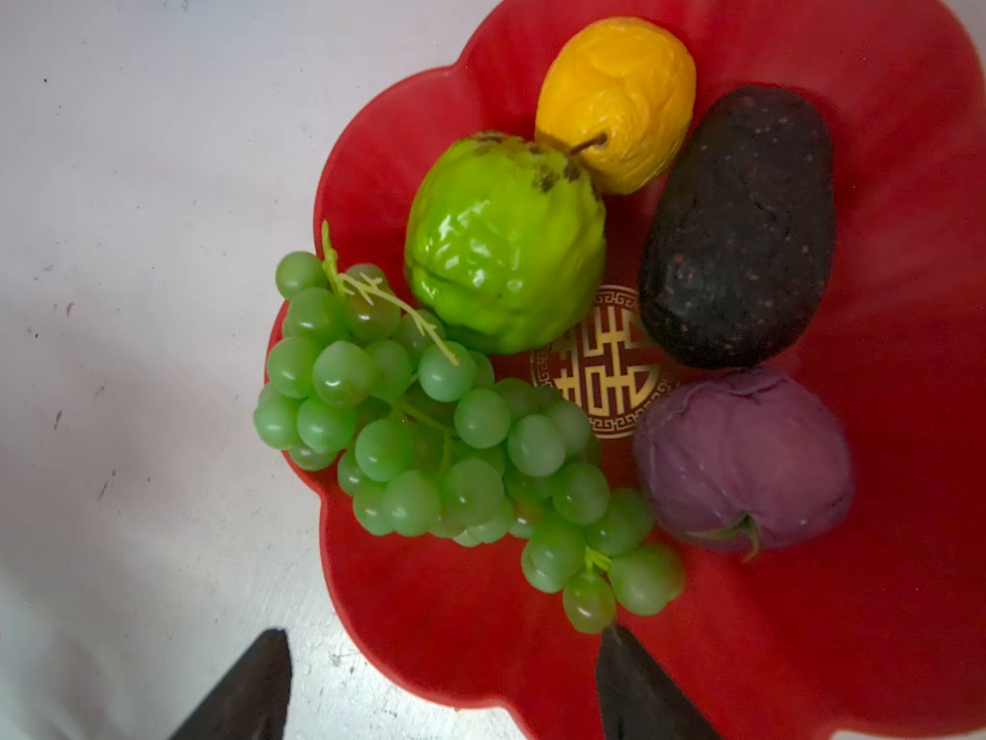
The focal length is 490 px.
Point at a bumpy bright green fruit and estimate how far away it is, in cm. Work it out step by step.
Location: (502, 245)
Edge pixels: (407, 223), (603, 267)
Size in pixels = √((603 - 407)² + (267 - 223)²) = 201 px
Actual size ≈ 6.7 cm
Distance from the camera = focal length × actual size / size in pixels = 490 × 6.7 / 201 = 16.3 cm
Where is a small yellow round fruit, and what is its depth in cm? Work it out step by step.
Location: (618, 99)
Edge pixels: (556, 59), (682, 143)
Size in pixels = √((682 - 556)² + (143 - 59)²) = 151 px
Actual size ≈ 5.1 cm
Distance from the camera = focal length × actual size / size in pixels = 490 × 5.1 / 151 = 16.5 cm
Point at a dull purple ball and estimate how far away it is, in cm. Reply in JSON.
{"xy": [745, 462], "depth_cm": 13.5}
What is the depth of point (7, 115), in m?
0.348
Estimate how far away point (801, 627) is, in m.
0.148
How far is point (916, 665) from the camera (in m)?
0.129
